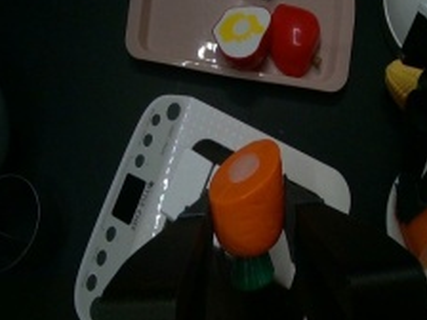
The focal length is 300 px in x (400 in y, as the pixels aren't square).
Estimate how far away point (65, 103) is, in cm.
28.2
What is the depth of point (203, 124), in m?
0.23
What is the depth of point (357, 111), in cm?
28.3
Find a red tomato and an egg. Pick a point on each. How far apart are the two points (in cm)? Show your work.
Red tomato: at (296, 39), depth ~ 27.0 cm
Egg: at (241, 33), depth ~ 26.3 cm
Offset across the image ~ 5.0 cm
Depth offset = 27.0 - 26.3 = 0.7 cm
Straight-line distance = sqrt(offset across the image**2 + depth offset**2) = sqrt(5.0**2 + 0.7**2) = 5.0 cm
